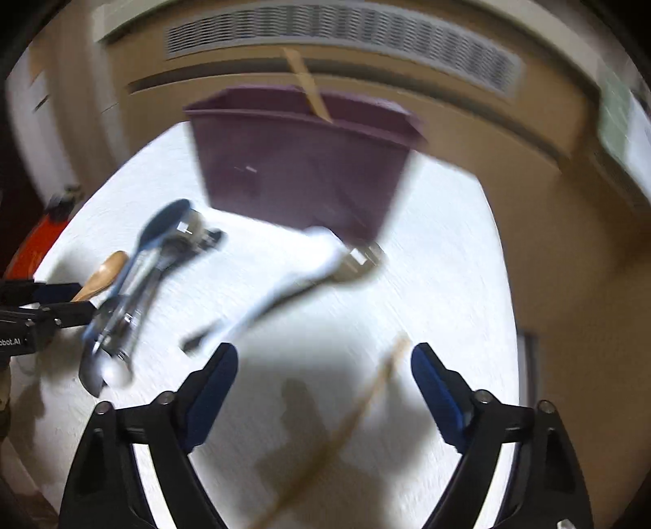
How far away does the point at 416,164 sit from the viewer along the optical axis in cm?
32.2

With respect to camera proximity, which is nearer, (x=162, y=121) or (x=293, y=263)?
(x=293, y=263)

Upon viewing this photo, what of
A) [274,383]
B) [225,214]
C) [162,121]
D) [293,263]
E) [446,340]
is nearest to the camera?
[274,383]

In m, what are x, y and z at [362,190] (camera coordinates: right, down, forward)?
(0.026, -0.058, 0.164)

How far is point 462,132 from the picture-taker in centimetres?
29.4

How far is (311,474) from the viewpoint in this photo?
113 mm

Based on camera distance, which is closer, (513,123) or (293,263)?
(293,263)

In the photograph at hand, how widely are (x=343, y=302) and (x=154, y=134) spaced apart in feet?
1.89

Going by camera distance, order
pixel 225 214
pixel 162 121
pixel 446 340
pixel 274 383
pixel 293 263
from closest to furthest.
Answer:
1. pixel 274 383
2. pixel 446 340
3. pixel 293 263
4. pixel 225 214
5. pixel 162 121

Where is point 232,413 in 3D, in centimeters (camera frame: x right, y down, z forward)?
(-5.6, 8.5, 13.1)

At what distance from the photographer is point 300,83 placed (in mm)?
301

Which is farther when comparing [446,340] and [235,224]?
[235,224]

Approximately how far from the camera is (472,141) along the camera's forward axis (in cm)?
29.8

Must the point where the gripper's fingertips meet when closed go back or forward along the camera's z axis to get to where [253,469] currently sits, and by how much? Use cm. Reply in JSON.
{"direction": "back", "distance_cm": 1.8}

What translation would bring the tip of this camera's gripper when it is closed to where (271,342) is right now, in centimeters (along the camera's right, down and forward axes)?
(-3.6, 0.8, 3.2)

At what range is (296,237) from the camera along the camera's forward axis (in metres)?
0.22

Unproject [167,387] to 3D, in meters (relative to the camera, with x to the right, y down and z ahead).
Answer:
(-0.105, 0.075, 0.132)

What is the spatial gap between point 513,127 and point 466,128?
85 mm

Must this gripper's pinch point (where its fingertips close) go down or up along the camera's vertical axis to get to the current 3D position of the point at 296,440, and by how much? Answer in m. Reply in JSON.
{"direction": "down", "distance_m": 0.061}

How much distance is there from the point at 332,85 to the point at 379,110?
0.19 m

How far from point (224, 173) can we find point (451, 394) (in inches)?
8.30

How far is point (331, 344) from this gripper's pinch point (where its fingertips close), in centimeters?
3.7

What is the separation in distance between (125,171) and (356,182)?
359 millimetres

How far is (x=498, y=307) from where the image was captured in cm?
19.2

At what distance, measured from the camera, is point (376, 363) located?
0.16m

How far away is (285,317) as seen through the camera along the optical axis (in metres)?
0.17

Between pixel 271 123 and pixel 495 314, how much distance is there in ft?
0.78
